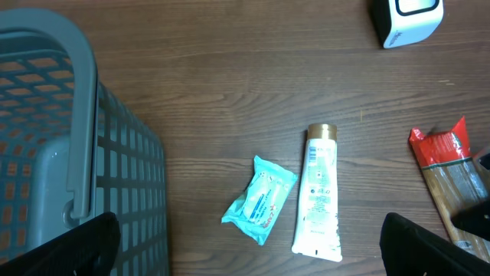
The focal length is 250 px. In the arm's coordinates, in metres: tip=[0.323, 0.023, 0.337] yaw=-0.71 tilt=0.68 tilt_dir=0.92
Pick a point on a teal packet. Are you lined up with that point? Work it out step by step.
Teal packet: at (253, 211)
Spot straight below the gripper: (253, 203)
Error right in the picture ≈ -0.002 m
Error up in the picture ≈ -0.013 m
Picture right, in the arm's axes = (cos(yaw), sin(yaw)) = (cos(-0.71), sin(-0.71)) = (0.758, -0.652)
Picture up, in the arm's axes = (-sin(yaw), cos(yaw)) = (0.652, 0.758)
Move = error right × picture right + error up × picture up = -0.002 × (0.758, -0.652) + (-0.013) × (0.652, 0.758) = (-0.010, -0.009) m
Target = tip + move = (0.323, 0.023) + (-0.010, -0.009) = (0.313, 0.014) m
Distance to move = √((-0.010)² + (-0.009)²) = 0.013 m
Lined up (within 0.02 m)? 0.013 < 0.02, so yes
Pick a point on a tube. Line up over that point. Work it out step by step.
Tube: at (317, 238)
Spot straight below the gripper: (253, 203)
Error right in the picture ≈ 0.098 m
Error up in the picture ≈ -0.051 m
Picture right, in the arm's axes = (cos(yaw), sin(yaw)) = (cos(-0.71), sin(-0.71)) = (0.758, -0.652)
Picture up, in the arm's axes = (-sin(yaw), cos(yaw)) = (0.652, 0.758)
Move = error right × picture right + error up × picture up = 0.098 × (0.758, -0.652) + (-0.051) × (0.652, 0.758) = (0.041, -0.103) m
Target = tip + move = (0.323, 0.023) + (0.041, -0.103) = (0.364, -0.080) m
Distance to move = √(0.041² + (-0.103)²) = 0.111 m
Lined up already (within 0.02 m)? 0.111 ≥ 0.02, so no
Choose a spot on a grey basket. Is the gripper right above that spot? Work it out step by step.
Grey basket: at (82, 169)
Spot straight below the gripper: (253, 203)
Error right in the picture ≈ -0.114 m
Error up in the picture ≈ 0.027 m
Picture right, in the arm's axes = (cos(yaw), sin(yaw)) = (cos(-0.71), sin(-0.71)) = (0.758, -0.652)
Picture up, in the arm's axes = (-sin(yaw), cos(yaw)) = (0.652, 0.758)
Move = error right × picture right + error up × picture up = -0.114 × (0.758, -0.652) + 0.027 × (0.652, 0.758) = (-0.069, 0.095) m
Target = tip + move = (0.323, 0.023) + (-0.069, 0.095) = (0.254, 0.118) m
Distance to move = √((-0.069)² + 0.095²) = 0.117 m
Lined up (within 0.02 m)? 0.117 ≥ 0.02, so no
